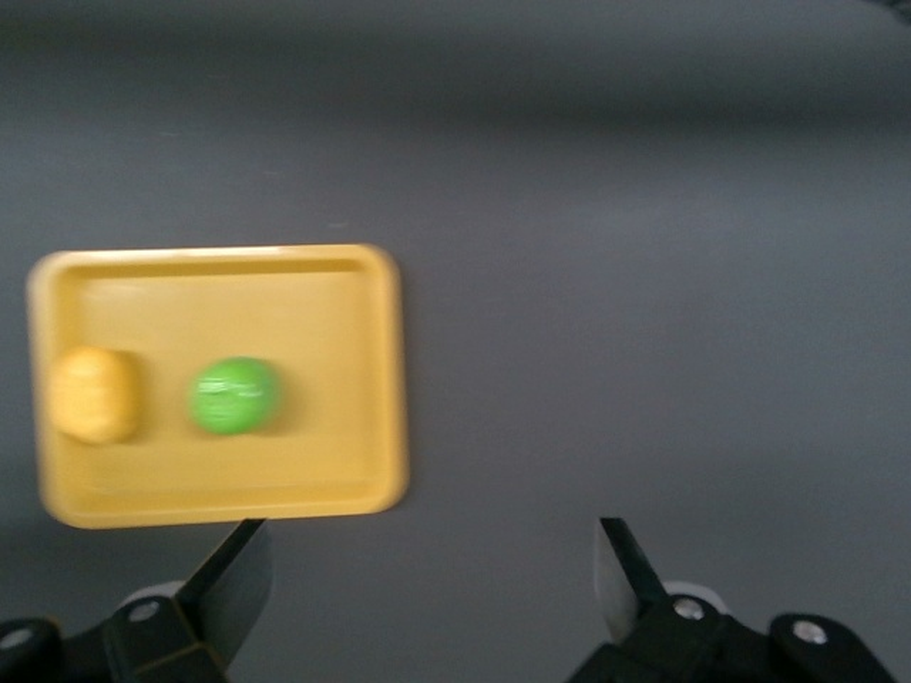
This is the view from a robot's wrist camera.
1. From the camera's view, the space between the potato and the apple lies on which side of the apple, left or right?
Left
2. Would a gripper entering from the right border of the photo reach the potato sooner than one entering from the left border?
No
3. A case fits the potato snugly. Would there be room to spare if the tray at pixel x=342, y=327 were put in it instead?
No
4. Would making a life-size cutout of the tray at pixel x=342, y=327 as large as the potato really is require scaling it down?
Yes
